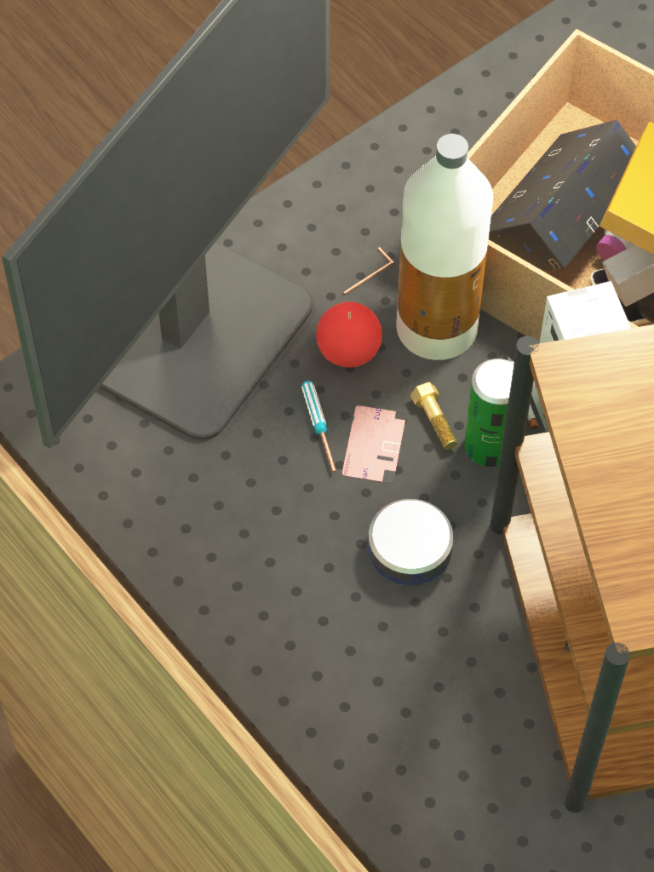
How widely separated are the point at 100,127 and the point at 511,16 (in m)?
0.753

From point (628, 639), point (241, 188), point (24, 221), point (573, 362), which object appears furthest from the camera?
point (24, 221)

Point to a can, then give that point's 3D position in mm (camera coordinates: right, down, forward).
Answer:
(488, 411), at (160, -24, 2119)

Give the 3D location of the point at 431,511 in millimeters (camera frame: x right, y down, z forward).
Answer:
(105, 76, 2150)

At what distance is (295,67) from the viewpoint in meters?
2.155

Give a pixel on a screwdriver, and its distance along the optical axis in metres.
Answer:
(317, 415), 2.232 metres

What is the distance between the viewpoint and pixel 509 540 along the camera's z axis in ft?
7.076

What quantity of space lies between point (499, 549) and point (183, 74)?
1.933 feet

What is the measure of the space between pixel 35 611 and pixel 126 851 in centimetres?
57.4

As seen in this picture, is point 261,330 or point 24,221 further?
point 24,221

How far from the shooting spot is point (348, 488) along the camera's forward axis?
86.74 inches

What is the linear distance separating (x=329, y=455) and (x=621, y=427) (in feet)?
1.460

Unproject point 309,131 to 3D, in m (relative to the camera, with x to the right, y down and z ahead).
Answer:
(-0.030, -0.518, 3.633)

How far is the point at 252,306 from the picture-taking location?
2.305 meters

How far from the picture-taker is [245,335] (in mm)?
2286

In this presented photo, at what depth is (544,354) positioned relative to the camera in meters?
1.885

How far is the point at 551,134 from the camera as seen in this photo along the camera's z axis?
2.434m

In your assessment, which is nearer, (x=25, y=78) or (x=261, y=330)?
(x=261, y=330)

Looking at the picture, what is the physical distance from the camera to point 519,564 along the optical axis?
2.143m
